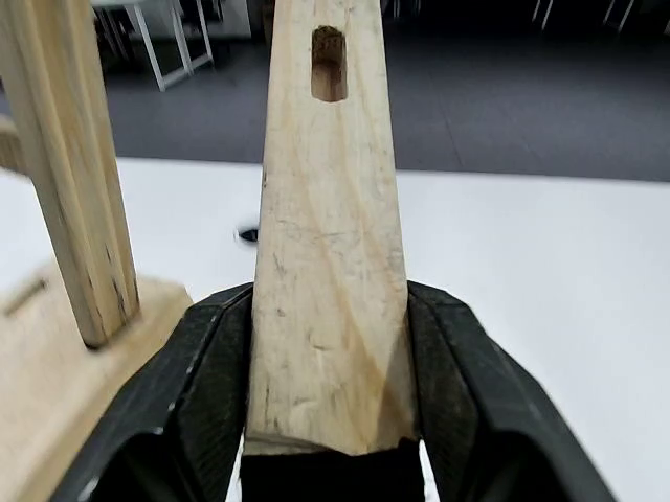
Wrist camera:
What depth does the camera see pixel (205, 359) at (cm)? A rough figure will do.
6 centimeters
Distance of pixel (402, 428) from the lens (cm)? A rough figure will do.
7 centimeters
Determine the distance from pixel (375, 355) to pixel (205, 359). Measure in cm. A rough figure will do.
4 centimeters
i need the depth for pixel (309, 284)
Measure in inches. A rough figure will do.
3 inches
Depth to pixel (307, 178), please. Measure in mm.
93 millimeters
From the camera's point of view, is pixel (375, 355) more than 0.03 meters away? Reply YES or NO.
YES
